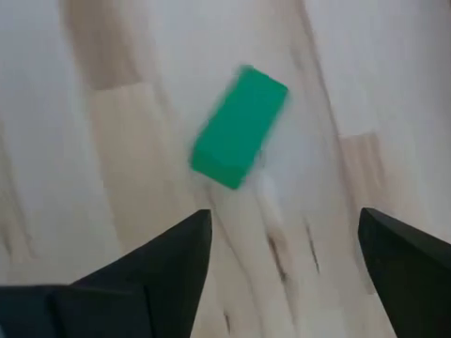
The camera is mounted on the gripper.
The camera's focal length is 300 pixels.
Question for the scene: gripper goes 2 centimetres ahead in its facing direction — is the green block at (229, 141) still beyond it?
yes
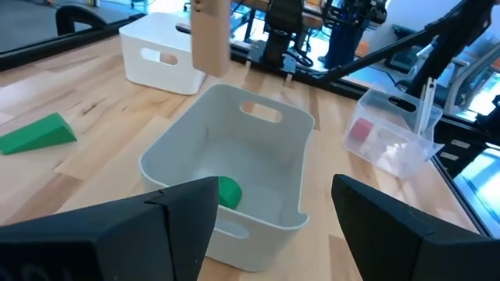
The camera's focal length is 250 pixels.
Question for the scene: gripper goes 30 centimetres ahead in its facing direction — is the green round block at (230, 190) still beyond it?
no
